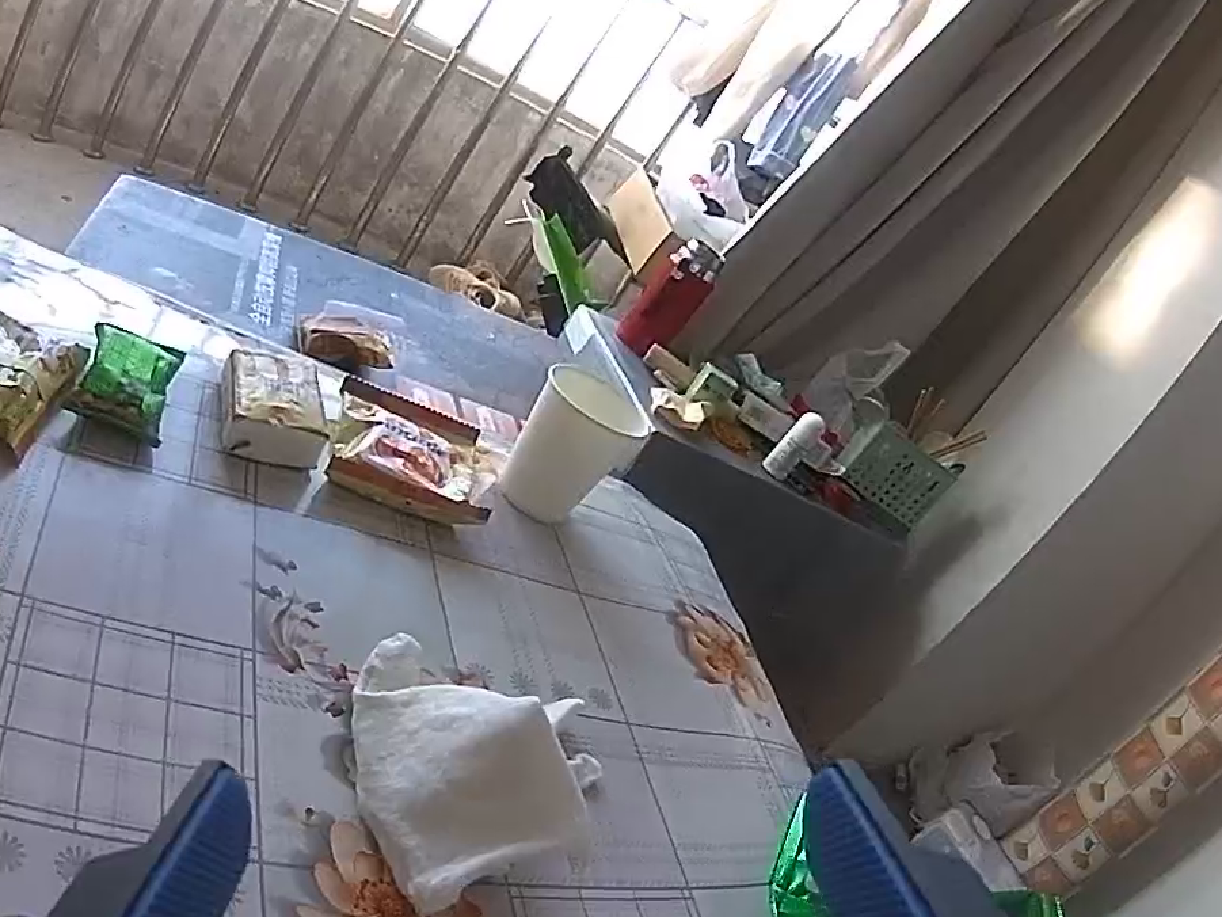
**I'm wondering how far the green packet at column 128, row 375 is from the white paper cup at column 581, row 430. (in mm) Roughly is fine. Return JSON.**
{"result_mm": 263}

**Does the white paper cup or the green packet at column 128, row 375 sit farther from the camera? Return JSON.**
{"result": "white paper cup"}

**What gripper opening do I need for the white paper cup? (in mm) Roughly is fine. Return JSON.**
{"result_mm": 60}

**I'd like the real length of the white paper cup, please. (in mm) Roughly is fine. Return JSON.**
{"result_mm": 104}

